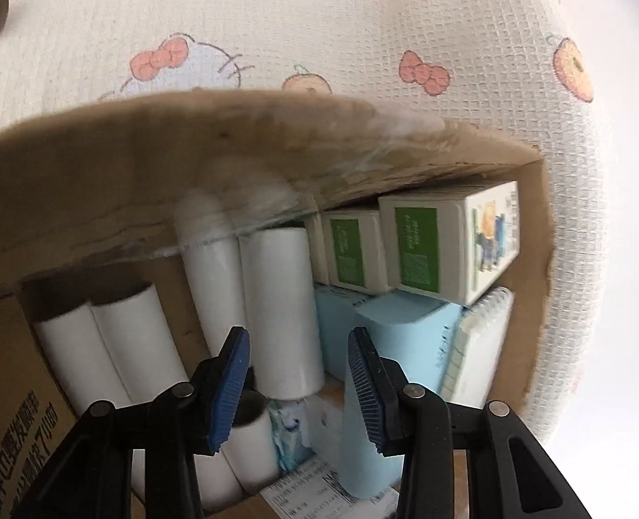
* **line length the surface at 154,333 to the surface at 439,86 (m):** 0.29
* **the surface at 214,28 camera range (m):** 0.17
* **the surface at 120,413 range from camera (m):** 0.06
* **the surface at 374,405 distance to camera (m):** 0.08
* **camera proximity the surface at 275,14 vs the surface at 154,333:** surface at 154,333
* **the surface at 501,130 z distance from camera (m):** 0.18
